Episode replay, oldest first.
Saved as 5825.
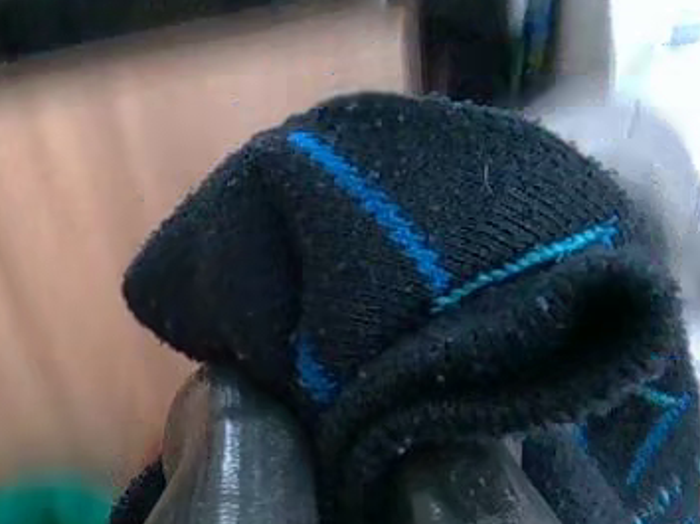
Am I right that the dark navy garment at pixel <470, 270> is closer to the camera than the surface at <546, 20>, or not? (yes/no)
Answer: Yes.
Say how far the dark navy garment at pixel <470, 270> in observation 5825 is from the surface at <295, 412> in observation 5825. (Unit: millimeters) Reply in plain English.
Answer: Measured point to point, the dark navy garment at pixel <470, 270> in observation 5825 and the surface at <295, 412> in observation 5825 are 21 mm apart.
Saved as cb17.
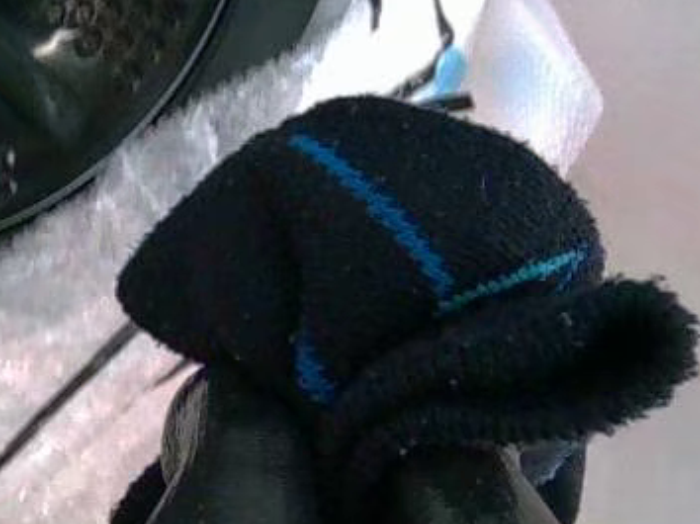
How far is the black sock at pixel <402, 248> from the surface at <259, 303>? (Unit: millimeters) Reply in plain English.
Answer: In the real scene, the black sock at pixel <402, 248> and the surface at <259, 303> are separated by 17 mm, point to point.
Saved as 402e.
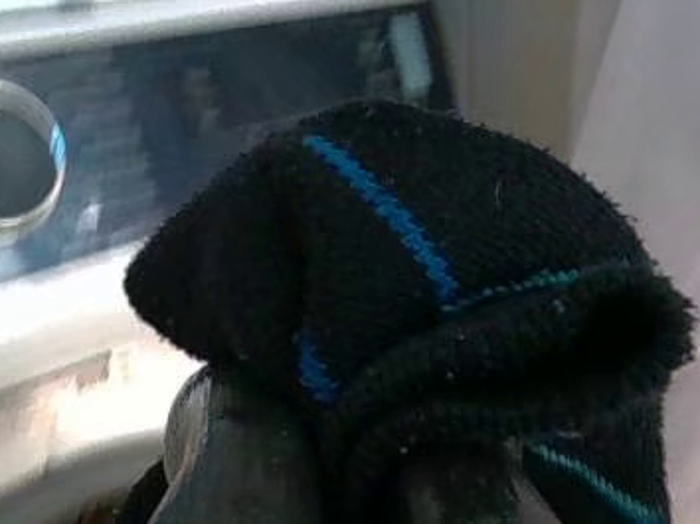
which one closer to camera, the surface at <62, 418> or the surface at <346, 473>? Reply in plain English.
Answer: Between the surface at <62, 418> and the surface at <346, 473>, the one more in the foreground is the surface at <346, 473>.
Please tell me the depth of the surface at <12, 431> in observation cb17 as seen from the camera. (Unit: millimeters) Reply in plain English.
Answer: In camera coordinates, the surface at <12, 431> in observation cb17 has a depth of 387 mm.
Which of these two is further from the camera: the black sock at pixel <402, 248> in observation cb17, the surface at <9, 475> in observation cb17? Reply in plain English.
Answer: Between the black sock at pixel <402, 248> in observation cb17 and the surface at <9, 475> in observation cb17, the object deeper in the scene is the surface at <9, 475> in observation cb17.
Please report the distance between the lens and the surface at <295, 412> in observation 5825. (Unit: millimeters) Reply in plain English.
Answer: Relative to the camera, the surface at <295, 412> in observation 5825 sits at a depth of 75 mm.
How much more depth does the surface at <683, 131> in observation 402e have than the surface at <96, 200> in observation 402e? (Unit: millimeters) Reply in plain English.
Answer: The range offset of the surface at <683, 131> in observation 402e beyond the surface at <96, 200> in observation 402e is 68 mm.
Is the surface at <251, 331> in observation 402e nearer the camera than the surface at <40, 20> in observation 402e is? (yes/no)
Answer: Yes.
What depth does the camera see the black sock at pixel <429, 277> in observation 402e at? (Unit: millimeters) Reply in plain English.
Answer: The distance between the camera and the black sock at pixel <429, 277> in observation 402e comes out to 67 mm.
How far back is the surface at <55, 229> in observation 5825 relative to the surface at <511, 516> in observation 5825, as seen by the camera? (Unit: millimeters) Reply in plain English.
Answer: The surface at <55, 229> in observation 5825 is more remote from the camera than the surface at <511, 516> in observation 5825 by 778 mm.
